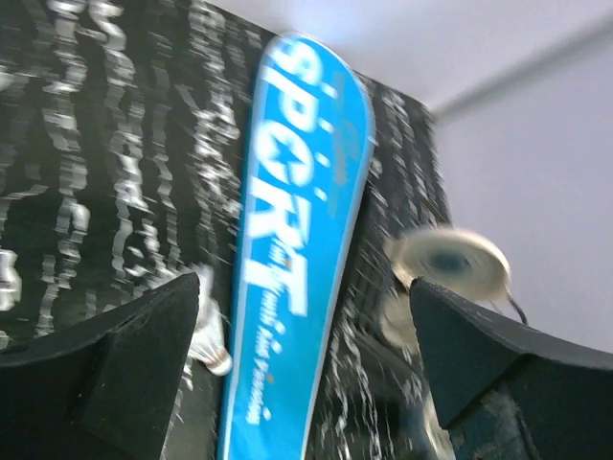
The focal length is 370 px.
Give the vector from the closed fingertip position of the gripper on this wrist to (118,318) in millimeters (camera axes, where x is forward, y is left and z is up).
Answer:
(-55, 46, -2)

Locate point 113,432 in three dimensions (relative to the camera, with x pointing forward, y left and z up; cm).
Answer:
(8.3, 4.4, -4.5)

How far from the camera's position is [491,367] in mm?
81

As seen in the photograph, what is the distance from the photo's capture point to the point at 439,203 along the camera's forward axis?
2.759ft

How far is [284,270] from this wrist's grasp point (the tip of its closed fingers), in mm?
353

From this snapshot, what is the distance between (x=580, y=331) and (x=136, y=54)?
894mm

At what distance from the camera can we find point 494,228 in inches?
33.84

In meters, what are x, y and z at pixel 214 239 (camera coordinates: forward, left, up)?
(0.455, 0.114, -0.007)

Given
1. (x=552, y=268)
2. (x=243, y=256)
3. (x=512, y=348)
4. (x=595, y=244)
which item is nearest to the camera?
(x=512, y=348)

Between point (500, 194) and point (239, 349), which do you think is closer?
point (239, 349)

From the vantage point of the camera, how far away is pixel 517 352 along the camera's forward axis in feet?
0.24

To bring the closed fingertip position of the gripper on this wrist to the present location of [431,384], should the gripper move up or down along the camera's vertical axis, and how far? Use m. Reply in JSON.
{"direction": "down", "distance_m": 0.030}

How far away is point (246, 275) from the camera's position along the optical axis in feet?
1.49

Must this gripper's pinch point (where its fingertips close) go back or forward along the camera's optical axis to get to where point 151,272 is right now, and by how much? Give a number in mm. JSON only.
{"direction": "forward", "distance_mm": 249}

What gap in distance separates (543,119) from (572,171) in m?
0.13

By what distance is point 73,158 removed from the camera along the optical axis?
0.37 metres

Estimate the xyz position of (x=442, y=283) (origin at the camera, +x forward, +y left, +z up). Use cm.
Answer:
(63.7, -22.9, -8.5)

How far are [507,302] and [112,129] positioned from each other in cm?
82.1

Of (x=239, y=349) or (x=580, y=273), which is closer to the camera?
(x=239, y=349)

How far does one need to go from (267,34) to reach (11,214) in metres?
0.45

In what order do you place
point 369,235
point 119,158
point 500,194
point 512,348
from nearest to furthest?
point 512,348, point 119,158, point 369,235, point 500,194

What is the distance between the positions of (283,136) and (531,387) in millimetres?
518

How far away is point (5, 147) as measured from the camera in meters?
0.34

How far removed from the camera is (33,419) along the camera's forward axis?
6.0 cm

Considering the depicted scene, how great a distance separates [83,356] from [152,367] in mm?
34

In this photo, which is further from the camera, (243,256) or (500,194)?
(500,194)

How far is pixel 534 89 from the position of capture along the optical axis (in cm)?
80.8
